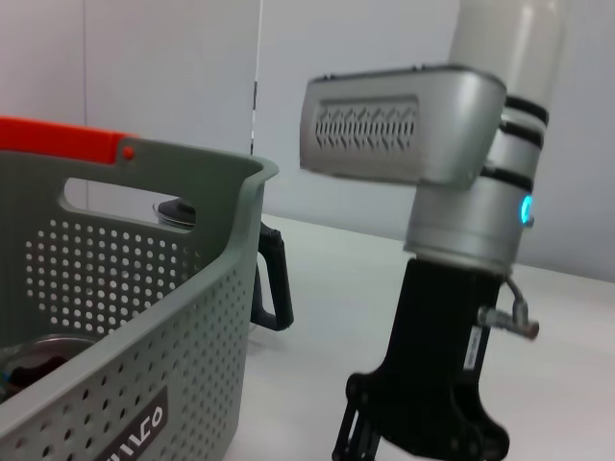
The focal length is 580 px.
Prompt: Give me the range from the camera to the point at (610, 184).
Response: 79.7cm

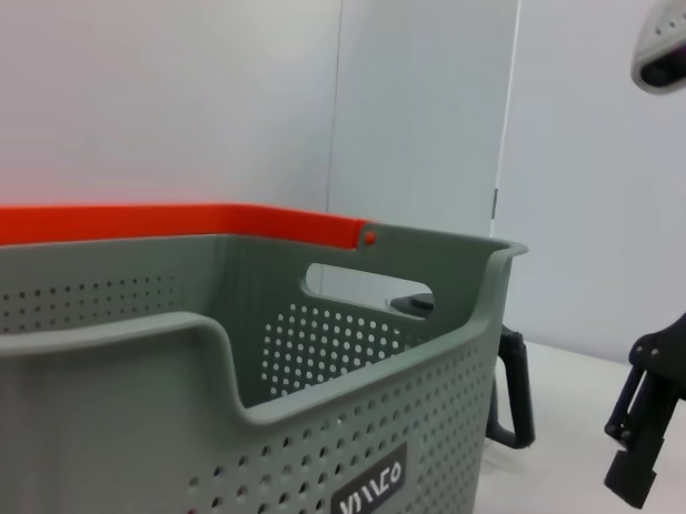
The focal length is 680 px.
Prompt: Give me the range from the camera to the point at (210, 245).
Response: 51.6cm

